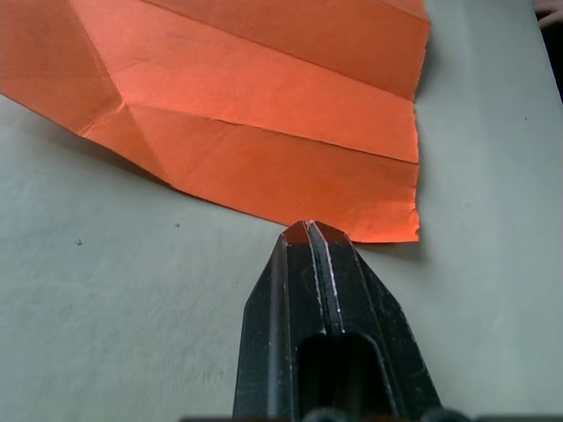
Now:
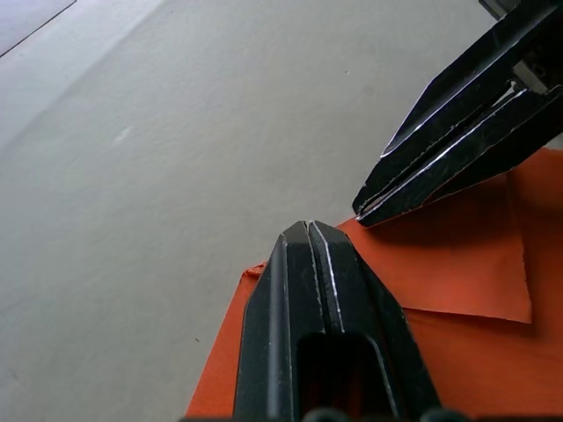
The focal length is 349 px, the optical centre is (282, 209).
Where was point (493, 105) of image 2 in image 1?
out of view
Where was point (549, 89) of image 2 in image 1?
out of view
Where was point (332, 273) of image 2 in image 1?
on the gripper
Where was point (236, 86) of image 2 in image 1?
out of view
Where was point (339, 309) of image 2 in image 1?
on the gripper
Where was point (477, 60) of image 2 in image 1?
out of view
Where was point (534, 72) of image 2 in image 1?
out of view
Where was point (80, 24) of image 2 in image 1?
out of view
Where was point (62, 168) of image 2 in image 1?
out of view
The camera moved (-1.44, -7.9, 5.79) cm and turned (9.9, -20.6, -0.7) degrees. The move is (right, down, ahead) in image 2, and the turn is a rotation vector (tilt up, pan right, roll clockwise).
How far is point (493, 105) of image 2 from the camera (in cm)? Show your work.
In image 1: out of view, so can't triangulate
Estimated depth ≈ 8.8 cm
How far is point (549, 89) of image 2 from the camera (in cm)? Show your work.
In image 1: out of view, so can't triangulate
Estimated depth ≈ 8.2 cm
